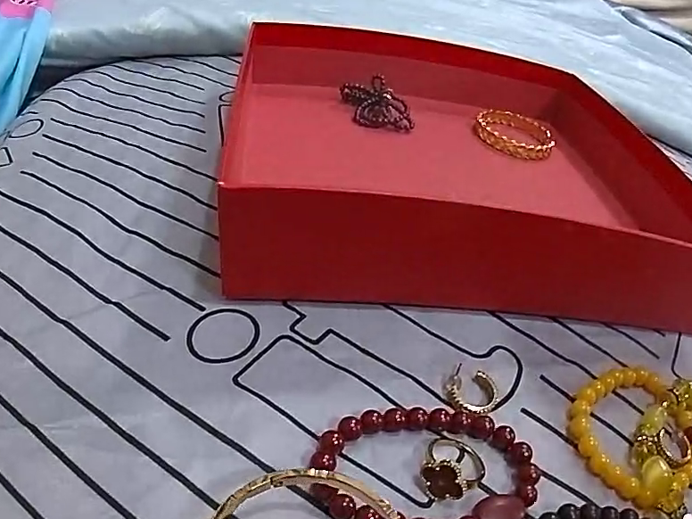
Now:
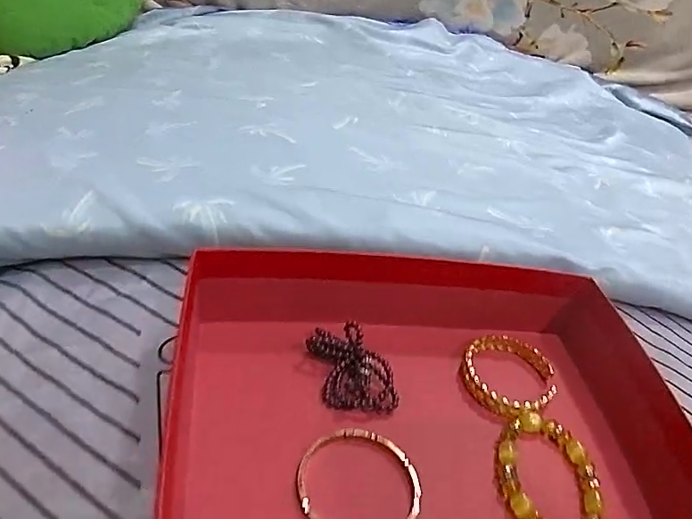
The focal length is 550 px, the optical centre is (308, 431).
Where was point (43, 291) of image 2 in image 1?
[118, 73]
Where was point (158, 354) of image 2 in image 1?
[219, 98]
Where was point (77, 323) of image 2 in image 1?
[149, 86]
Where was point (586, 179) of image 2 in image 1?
[581, 47]
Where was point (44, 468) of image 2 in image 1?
[124, 147]
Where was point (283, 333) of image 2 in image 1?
[321, 91]
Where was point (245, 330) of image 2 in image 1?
[291, 88]
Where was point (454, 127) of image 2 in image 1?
[466, 3]
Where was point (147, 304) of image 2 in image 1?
[209, 77]
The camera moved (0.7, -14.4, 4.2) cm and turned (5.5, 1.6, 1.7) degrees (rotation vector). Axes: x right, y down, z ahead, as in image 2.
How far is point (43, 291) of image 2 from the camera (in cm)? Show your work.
Match in image 1: (118, 73)
Lens distortion: too large to triangulate
Depth ≈ 31.0 cm
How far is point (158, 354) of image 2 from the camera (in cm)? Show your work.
Match in image 1: (219, 98)
Lens distortion: too large to triangulate
Depth ≈ 28.4 cm
